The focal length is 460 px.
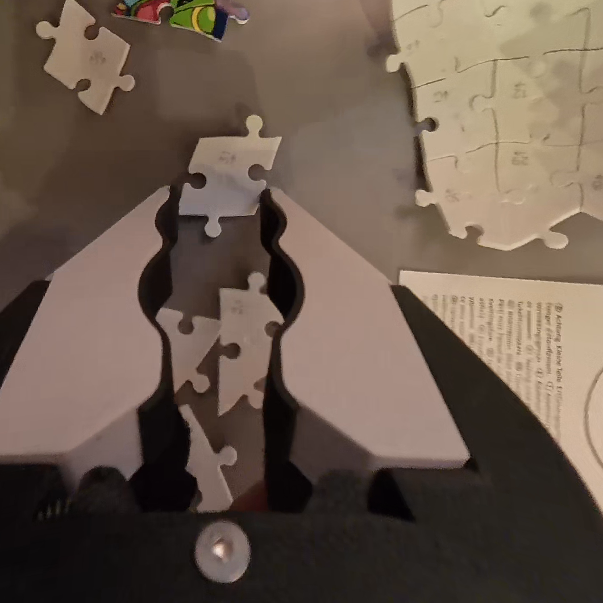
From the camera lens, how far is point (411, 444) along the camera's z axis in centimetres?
7.2

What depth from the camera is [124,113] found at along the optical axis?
144mm

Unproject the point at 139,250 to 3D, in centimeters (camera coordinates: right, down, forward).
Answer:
(-3.7, -1.2, 9.7)

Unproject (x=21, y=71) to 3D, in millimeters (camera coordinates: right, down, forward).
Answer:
(-99, -82, 136)

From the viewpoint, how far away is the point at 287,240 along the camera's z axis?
107 mm

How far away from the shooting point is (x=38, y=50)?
13.7 centimetres

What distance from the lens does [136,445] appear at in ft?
0.233

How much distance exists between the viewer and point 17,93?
13.7 centimetres

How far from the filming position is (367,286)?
0.098m

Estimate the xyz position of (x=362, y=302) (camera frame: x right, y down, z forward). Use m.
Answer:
(0.010, -0.001, 0.094)

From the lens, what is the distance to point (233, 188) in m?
0.150

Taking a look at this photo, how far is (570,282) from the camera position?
0.580 feet
